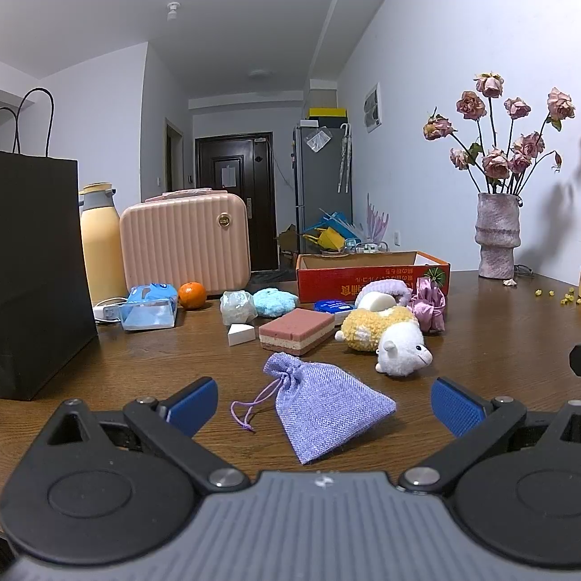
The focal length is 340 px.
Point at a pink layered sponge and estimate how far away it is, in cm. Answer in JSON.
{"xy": [296, 333], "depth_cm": 44.2}
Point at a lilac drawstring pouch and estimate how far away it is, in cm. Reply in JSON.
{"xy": [323, 405], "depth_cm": 27.4}
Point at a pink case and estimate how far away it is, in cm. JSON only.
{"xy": [176, 241], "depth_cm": 69.2}
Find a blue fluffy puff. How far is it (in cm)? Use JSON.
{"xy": [273, 302], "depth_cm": 60.0}
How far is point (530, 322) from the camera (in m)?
0.518
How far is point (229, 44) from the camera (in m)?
2.555
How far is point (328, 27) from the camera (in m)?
2.241
